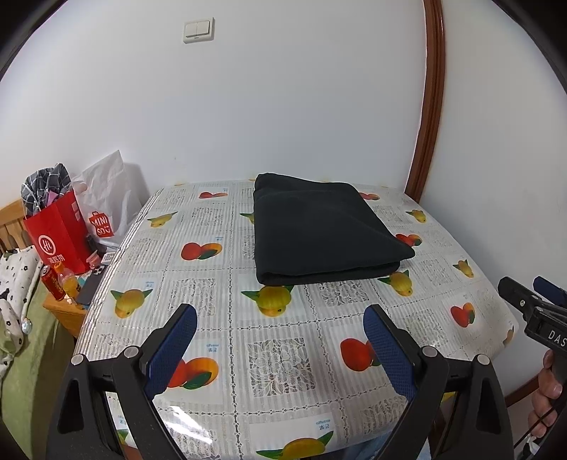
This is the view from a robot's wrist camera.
Which has the larger depth value, the surface at 444,239 or the surface at 316,271?
Answer:
the surface at 444,239
From this vantage point, how far off is the surface at 290,417?
Answer:
18.1 centimeters
Who is nearer to the camera, the surface at 304,248 or the surface at 297,130?
Answer:
the surface at 304,248
